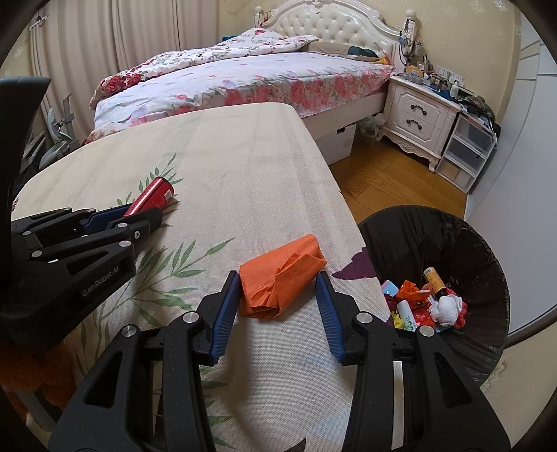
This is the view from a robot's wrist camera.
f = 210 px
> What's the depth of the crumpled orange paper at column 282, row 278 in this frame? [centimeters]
10.9
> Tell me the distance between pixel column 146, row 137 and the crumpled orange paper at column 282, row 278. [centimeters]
30.6
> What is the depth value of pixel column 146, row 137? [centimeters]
26.7
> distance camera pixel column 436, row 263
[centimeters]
26.6
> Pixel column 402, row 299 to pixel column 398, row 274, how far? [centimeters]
3.9
